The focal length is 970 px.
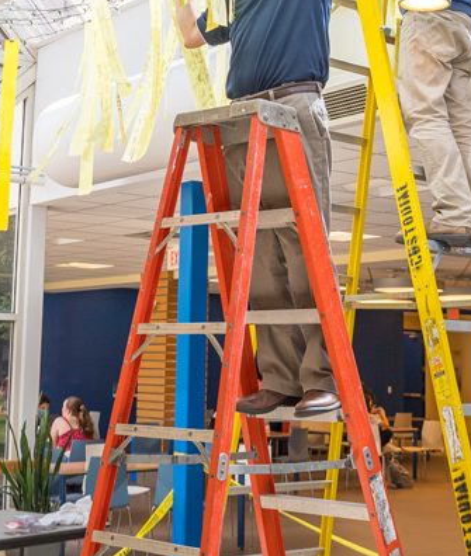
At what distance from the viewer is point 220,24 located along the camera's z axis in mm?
3086

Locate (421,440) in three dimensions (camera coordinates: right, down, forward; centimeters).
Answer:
(325, 284, 1663)

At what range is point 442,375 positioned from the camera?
9.40ft

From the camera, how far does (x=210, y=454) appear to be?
2254mm

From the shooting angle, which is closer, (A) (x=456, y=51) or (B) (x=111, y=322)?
(A) (x=456, y=51)

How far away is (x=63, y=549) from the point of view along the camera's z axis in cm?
778

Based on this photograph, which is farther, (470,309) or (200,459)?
(470,309)

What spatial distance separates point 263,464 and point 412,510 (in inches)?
352

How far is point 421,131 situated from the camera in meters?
3.22

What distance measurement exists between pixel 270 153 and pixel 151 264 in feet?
1.49

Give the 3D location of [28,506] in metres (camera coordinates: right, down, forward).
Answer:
(-1.60, 1.77, 7.45)

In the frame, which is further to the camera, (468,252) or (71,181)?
(71,181)

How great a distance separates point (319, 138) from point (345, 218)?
7.23 metres

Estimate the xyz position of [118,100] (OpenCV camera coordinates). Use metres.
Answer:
(-0.60, -0.91, 5.19)

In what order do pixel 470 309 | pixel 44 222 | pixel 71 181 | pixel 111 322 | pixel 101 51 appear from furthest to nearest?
pixel 470 309 > pixel 111 322 > pixel 44 222 > pixel 71 181 > pixel 101 51

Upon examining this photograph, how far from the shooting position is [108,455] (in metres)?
2.45

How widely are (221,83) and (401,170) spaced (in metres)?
2.25

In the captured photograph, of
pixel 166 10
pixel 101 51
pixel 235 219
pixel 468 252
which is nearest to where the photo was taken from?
pixel 235 219

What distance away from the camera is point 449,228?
303cm

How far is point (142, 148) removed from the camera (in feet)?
17.0

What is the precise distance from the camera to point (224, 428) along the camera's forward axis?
2230 millimetres

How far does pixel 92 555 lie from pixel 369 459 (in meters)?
0.75

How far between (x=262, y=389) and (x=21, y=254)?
6309 millimetres
